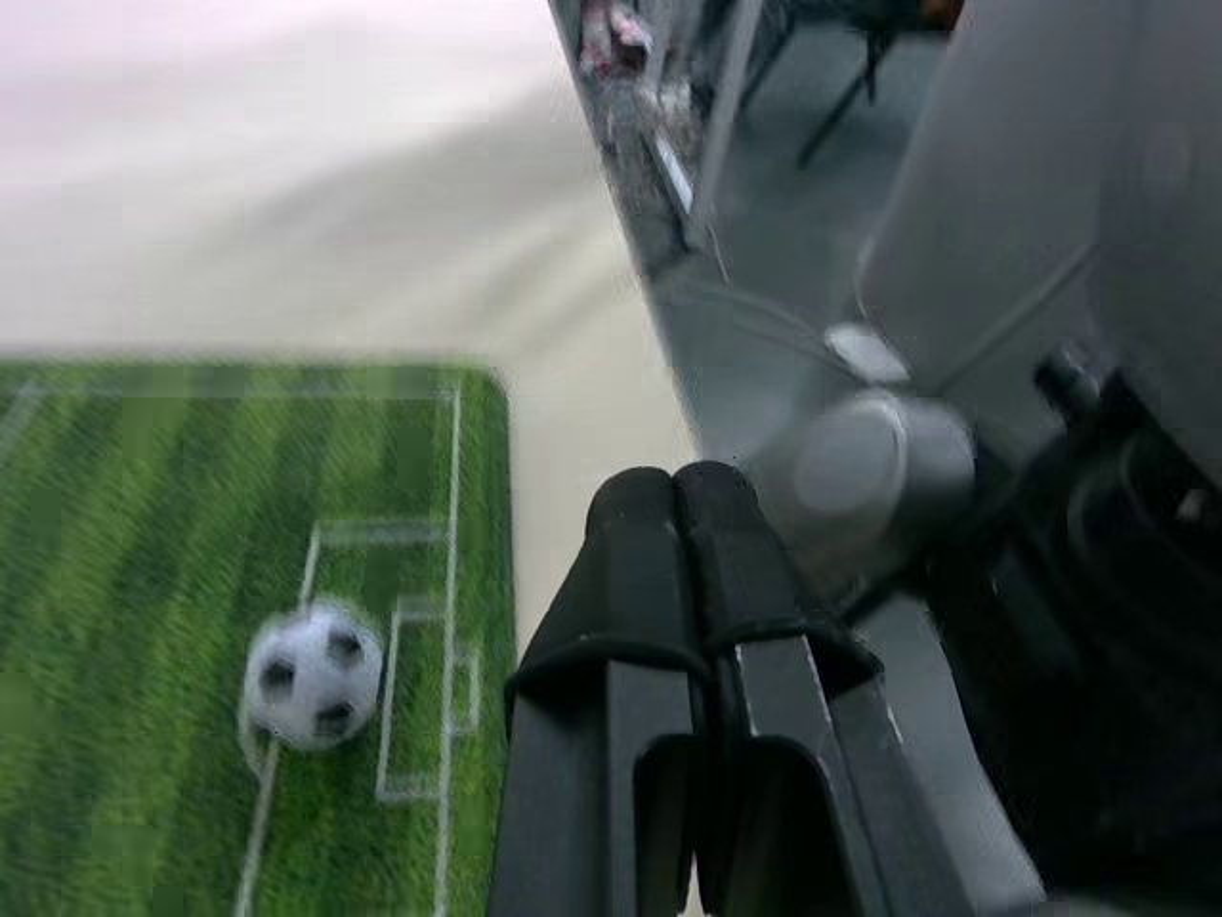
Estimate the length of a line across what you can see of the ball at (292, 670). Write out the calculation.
Real size ≈ 2.3 cm
Edge pixels: (246, 663), (377, 683)
Apparent size = √((377 - 246)² + (683 - 663)²) = 133 px
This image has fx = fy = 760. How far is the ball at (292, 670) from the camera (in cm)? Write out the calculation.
Depth = focal length × real size / apparent size = 760 × 2.3 / 133 = 13.1 cm
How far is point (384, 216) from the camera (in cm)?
27.1
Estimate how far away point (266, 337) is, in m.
0.21
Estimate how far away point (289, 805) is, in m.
0.12
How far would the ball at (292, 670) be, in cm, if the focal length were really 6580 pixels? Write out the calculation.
Depth = focal length × real size / apparent size = 6580 × 2.3 / 133 = 113.8 cm
